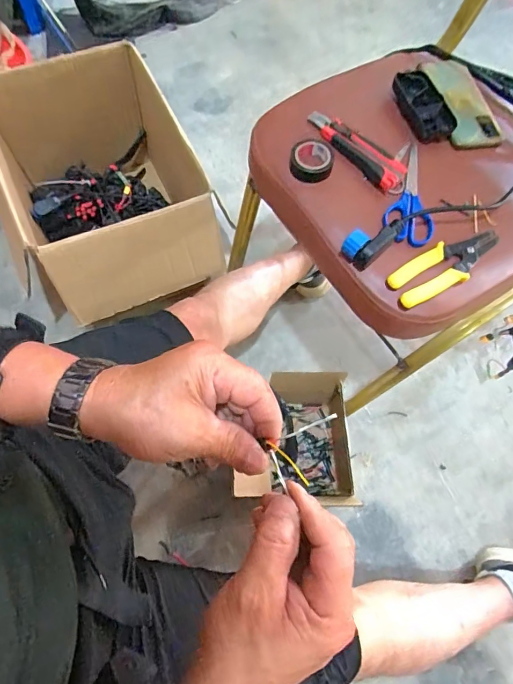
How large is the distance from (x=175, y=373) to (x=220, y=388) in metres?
0.029

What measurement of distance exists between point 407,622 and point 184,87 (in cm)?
131.5

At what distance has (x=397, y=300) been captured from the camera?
19.60 inches

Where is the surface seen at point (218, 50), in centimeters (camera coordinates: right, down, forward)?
(-11.1, -83.7, 123.1)

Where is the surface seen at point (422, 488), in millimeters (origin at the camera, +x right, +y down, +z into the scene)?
(328, 291, 841)

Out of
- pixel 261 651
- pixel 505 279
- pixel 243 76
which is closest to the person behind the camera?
pixel 261 651

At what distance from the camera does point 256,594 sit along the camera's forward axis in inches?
8.83

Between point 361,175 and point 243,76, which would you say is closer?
point 361,175

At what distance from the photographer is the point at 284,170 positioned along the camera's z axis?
21.26 inches

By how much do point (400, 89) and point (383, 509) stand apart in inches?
27.85

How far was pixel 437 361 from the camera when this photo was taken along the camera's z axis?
92.1 centimetres

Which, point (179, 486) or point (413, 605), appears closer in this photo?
point (413, 605)

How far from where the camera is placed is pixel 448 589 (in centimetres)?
64.3

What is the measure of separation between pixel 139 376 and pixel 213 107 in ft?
3.744

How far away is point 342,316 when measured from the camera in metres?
0.950

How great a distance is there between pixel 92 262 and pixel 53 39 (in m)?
0.943

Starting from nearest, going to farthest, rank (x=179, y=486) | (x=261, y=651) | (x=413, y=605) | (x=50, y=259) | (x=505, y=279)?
1. (x=261, y=651)
2. (x=505, y=279)
3. (x=413, y=605)
4. (x=50, y=259)
5. (x=179, y=486)

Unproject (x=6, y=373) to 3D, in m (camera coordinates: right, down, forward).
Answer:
(-0.153, 0.019, 0.256)

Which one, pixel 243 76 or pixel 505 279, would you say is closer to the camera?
pixel 505 279

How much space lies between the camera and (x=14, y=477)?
0.951 feet

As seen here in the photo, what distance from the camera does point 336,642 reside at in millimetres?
223

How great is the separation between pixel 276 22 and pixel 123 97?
73.0 cm

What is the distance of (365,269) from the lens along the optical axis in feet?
1.655
